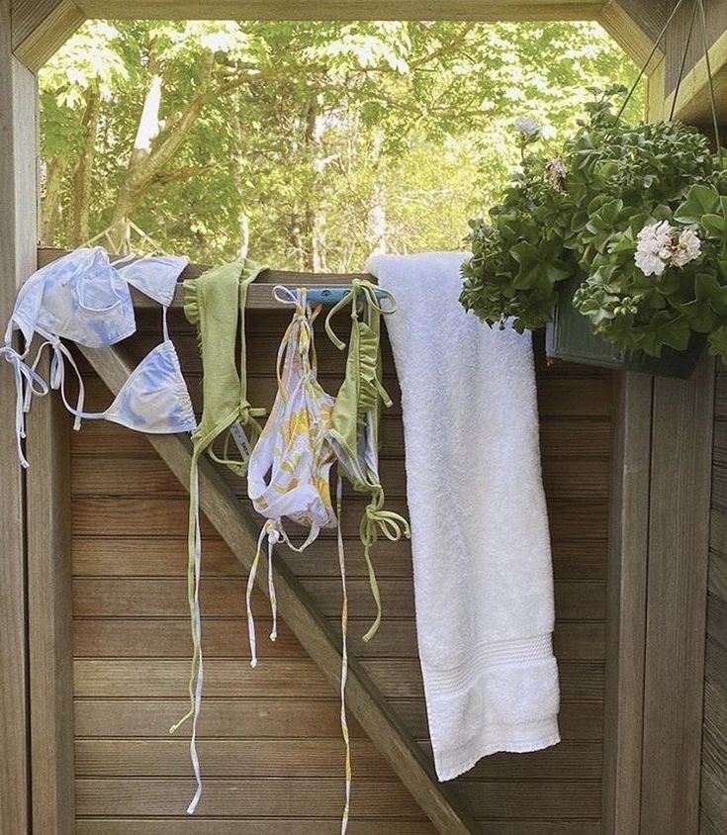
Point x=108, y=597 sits 192.9 centimetres from the camera.
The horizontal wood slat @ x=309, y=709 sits 194.1 centimetres from the camera.
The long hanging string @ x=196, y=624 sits 183.1 centimetres from the camera.
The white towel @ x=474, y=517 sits 181.8 centimetres from the camera.
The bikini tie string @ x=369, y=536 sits 180.5 centimetres from the camera.
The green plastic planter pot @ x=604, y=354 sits 156.7 centimetres from the camera.
